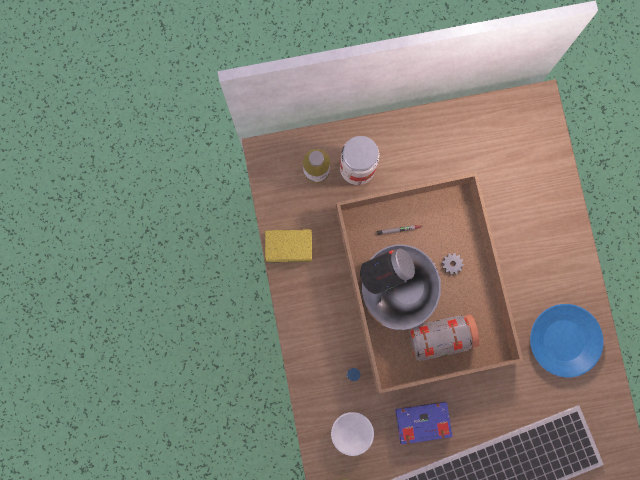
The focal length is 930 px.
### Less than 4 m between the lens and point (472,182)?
yes

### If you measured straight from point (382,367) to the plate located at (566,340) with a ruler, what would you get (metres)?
approximately 0.39 m

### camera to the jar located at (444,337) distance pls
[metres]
approximately 1.88 m

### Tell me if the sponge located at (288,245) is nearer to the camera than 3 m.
yes

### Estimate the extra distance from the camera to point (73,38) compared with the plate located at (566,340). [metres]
approximately 0.94 m

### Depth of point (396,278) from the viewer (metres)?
approximately 1.86 m

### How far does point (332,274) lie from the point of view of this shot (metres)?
approximately 1.98 m

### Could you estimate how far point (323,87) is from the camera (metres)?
approximately 1.89 m

